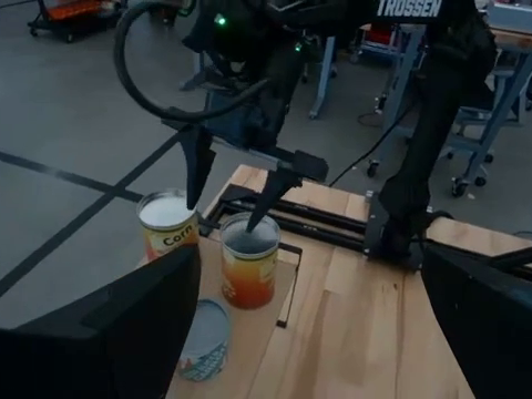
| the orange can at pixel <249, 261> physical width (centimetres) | 5.9 |
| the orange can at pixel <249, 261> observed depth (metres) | 0.380 |
